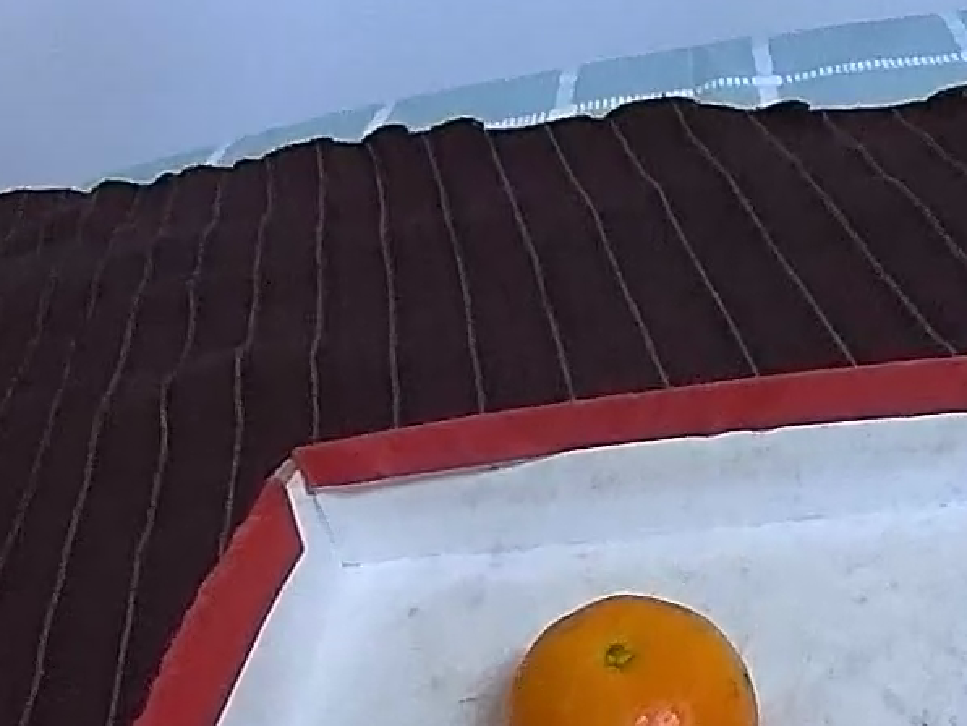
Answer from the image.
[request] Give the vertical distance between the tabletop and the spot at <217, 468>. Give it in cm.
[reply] Its height is 0.0 cm.
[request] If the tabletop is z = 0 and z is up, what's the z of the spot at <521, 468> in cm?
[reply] Its height is 2.5 cm.
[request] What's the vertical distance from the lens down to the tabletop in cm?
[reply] The camera is at 17.3 cm.
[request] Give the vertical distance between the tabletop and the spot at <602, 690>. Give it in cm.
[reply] Its height is 3.2 cm.
